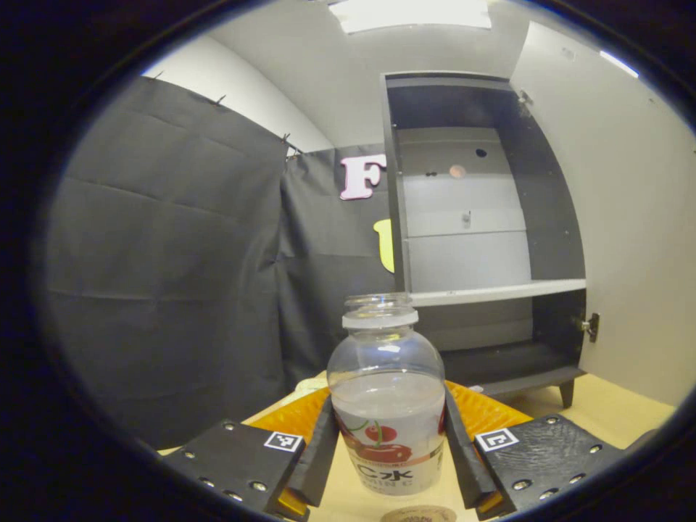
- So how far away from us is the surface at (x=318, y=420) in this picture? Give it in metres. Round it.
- 0.09 m.
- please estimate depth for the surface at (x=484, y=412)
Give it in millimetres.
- 74 mm.
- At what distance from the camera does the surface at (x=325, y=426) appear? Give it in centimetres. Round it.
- 9 cm.
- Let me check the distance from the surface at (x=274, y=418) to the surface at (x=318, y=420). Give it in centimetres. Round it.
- 2 cm.
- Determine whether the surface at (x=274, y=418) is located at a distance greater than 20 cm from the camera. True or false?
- False.
